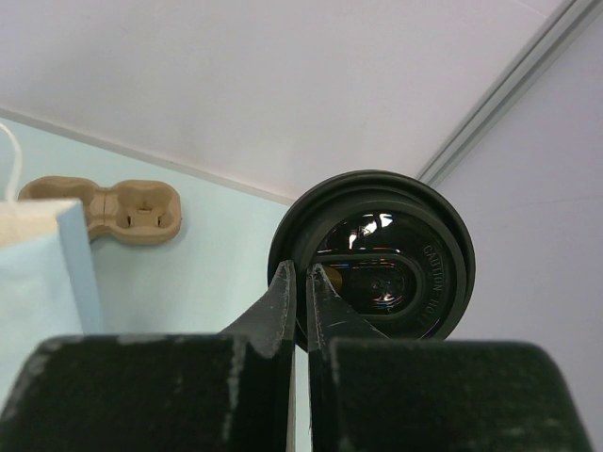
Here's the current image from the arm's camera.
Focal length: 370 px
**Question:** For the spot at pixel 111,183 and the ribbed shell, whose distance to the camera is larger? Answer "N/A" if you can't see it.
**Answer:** N/A

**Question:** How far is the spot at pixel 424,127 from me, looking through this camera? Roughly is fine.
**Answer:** 604 millimeters

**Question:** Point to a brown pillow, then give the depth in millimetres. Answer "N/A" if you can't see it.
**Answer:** N/A

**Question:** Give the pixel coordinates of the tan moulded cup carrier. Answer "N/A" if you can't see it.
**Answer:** 105,210

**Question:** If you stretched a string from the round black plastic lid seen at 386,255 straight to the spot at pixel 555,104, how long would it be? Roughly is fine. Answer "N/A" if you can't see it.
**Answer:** 425 millimeters

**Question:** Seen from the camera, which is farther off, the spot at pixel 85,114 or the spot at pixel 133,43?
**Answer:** The spot at pixel 85,114

